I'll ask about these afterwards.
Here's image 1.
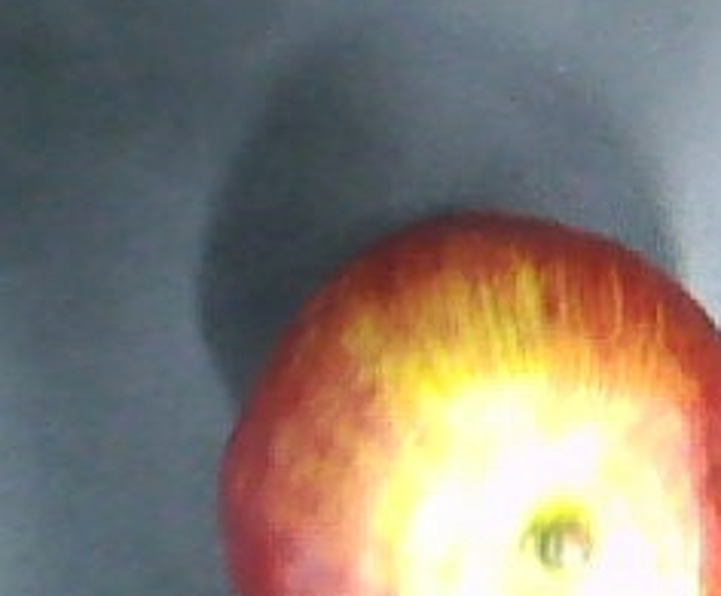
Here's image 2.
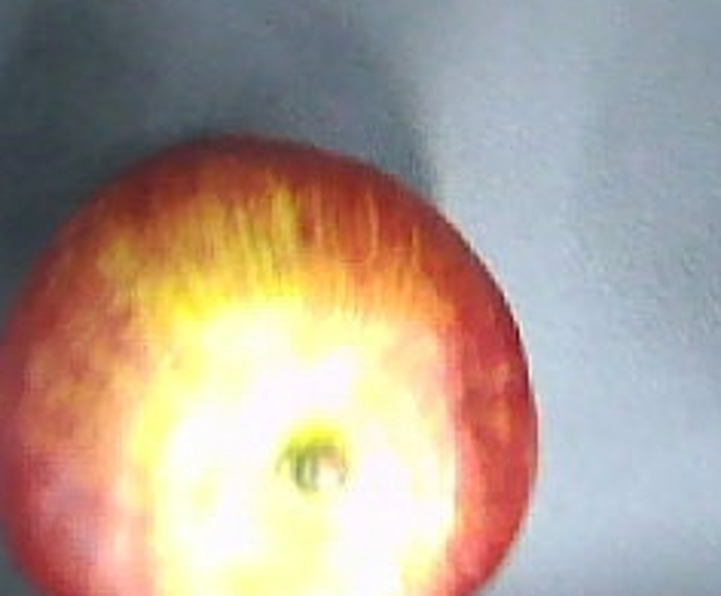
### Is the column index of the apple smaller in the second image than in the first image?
yes

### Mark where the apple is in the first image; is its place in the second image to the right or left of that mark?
left

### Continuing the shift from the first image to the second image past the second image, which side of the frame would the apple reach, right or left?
left

